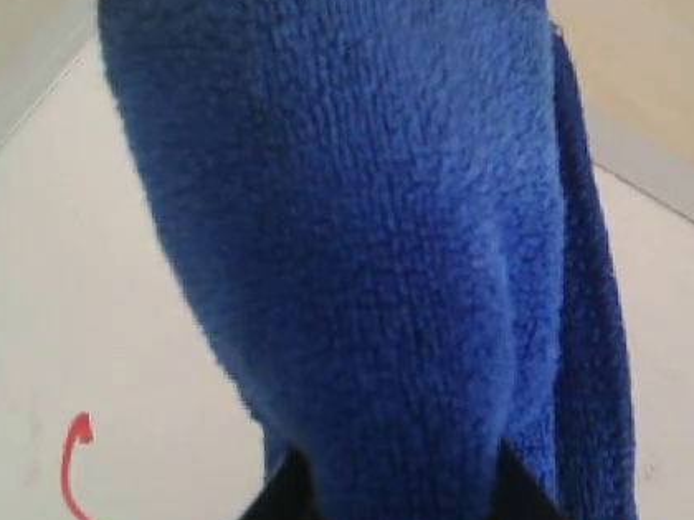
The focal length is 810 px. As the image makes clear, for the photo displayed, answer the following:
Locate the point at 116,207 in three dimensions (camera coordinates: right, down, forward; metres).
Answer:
(-0.062, -0.014, 0.226)

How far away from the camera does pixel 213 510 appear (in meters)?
0.204

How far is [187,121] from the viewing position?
9.7cm

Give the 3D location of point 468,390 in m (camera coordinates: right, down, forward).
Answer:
(0.014, 0.015, 0.093)

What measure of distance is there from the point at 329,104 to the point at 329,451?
0.040 meters

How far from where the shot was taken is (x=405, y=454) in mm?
92

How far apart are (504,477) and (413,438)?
0.042ft

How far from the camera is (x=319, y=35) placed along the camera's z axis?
0.092 meters

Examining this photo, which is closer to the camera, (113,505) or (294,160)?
(294,160)

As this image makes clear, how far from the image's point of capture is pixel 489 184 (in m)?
0.100

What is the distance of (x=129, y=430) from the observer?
0.686ft

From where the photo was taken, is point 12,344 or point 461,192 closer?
point 461,192

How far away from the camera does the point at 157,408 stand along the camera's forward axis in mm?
210

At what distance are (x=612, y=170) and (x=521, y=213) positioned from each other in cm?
13.2

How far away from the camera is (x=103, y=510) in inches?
8.02

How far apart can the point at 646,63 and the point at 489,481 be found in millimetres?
180

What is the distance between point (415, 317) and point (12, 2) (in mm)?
202

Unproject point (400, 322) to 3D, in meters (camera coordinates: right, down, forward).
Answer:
(0.006, 0.007, 0.092)

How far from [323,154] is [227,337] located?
0.026 m

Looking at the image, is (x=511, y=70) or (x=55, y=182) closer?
(x=511, y=70)

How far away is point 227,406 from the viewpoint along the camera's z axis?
211 millimetres
